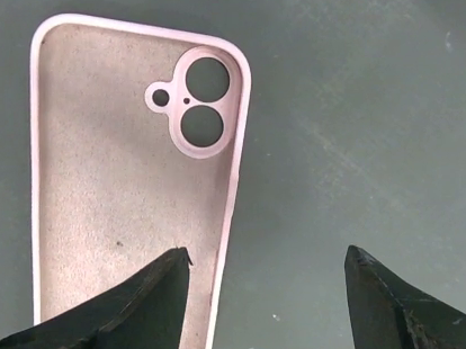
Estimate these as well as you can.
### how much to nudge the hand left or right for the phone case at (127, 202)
2.2 inches left

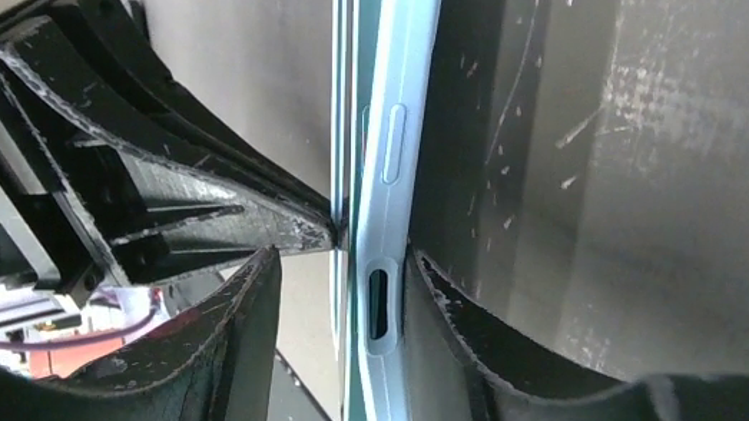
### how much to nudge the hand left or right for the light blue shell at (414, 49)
0.6 inches right

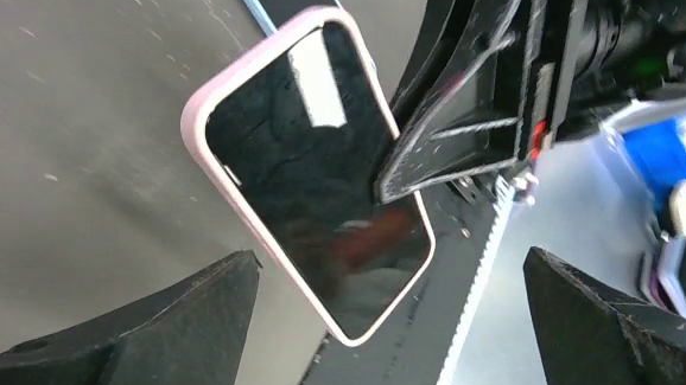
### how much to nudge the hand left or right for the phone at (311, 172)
1.2 inches left

